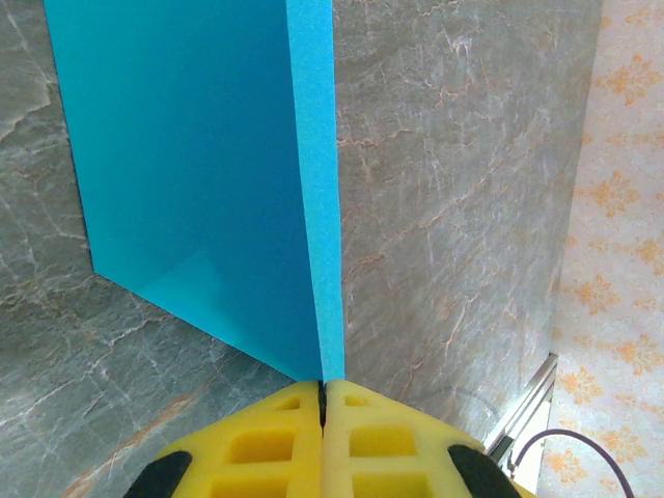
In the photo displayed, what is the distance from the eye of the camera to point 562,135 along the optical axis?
423mm

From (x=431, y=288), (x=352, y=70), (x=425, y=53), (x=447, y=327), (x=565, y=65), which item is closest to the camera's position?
(x=352, y=70)

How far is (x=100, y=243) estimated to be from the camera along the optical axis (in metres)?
0.100

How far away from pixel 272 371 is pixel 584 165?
564 mm

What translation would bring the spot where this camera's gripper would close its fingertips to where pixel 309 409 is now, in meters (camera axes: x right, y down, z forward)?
(-0.004, -0.005, -0.018)

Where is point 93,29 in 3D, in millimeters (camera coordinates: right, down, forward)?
(-47, -44, 81)

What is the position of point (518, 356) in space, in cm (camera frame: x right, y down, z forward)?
(20.8, 11.6, 44.0)

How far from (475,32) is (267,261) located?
0.749 feet

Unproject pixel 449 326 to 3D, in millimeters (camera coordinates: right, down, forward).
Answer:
(86, 53, 284)

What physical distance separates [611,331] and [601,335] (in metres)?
0.015

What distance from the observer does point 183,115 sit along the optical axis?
7.8cm

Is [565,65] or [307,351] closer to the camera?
[307,351]

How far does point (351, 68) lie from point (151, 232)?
112 mm

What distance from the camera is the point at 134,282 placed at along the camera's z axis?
0.101 metres

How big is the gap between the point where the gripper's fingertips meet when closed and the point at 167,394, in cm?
6.2

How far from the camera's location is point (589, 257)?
568mm

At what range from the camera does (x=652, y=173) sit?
508 millimetres

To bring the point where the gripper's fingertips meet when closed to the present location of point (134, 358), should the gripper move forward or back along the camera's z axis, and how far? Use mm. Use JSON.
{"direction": "forward", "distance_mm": 23}

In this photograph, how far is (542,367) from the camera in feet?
1.860

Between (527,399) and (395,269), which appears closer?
(395,269)

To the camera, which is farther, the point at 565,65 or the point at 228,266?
the point at 565,65

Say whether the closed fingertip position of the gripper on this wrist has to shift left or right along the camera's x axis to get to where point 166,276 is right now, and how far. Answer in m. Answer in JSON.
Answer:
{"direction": "left", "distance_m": 0.039}

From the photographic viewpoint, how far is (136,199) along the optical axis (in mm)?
90

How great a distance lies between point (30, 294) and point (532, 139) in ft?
1.222

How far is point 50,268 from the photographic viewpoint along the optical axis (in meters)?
0.097

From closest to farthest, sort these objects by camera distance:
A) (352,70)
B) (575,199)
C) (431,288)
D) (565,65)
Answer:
(352,70)
(431,288)
(565,65)
(575,199)
